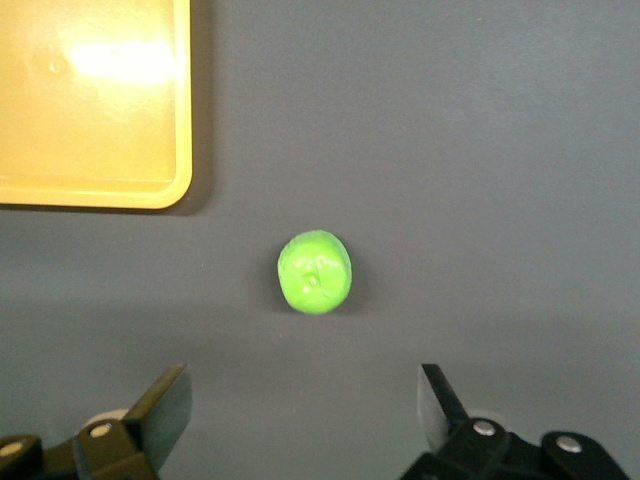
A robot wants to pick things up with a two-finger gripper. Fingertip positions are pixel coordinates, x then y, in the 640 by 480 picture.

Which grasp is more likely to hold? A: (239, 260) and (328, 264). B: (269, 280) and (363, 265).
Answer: B

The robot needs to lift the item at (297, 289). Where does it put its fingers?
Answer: [[268, 267], [360, 276]]

